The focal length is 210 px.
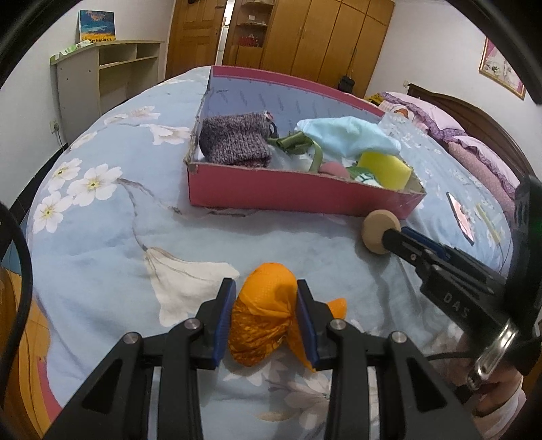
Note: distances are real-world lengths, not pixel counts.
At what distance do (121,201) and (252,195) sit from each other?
0.384 ft

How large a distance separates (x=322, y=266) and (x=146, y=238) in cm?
14.1

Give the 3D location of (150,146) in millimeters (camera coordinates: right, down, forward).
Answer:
(-131, -100, 206)

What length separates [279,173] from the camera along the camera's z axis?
154 millimetres

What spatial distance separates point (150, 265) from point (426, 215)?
35.0 cm

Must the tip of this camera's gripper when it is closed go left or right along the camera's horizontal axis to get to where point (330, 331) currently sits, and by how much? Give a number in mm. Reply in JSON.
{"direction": "right", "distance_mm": 28}

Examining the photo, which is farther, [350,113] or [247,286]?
[350,113]

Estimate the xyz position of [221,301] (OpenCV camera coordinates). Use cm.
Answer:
(-1.9, 3.4, 9.6)

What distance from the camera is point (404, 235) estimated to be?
0.143 meters

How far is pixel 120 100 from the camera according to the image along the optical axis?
1.399m

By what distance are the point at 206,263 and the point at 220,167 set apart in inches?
2.76

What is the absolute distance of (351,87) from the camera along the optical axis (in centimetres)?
227.9

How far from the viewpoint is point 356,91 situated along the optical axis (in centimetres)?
241.4

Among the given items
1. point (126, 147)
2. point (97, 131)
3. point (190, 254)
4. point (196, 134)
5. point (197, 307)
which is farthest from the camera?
point (97, 131)

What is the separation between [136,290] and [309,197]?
0.158 m

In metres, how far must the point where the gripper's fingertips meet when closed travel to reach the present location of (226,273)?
0.027

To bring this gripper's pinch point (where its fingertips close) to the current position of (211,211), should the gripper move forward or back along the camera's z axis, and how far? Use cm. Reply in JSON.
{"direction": "forward", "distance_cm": 4.4}

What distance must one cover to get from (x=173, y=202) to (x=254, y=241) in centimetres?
7.9

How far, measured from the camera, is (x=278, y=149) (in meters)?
0.191

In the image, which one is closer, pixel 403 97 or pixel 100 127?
pixel 100 127

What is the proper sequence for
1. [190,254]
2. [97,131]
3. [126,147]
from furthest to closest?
1. [97,131]
2. [126,147]
3. [190,254]

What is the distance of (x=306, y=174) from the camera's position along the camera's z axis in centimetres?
15.6

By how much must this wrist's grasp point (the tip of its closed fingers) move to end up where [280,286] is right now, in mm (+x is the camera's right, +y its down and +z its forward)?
(10, -6, -24)

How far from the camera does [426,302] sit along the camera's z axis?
15.8 centimetres

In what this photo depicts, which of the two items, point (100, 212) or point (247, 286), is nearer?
point (247, 286)

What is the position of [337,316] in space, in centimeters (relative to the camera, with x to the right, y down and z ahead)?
(4.5, 5.2, 11.1)

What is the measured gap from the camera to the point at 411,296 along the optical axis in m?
0.159
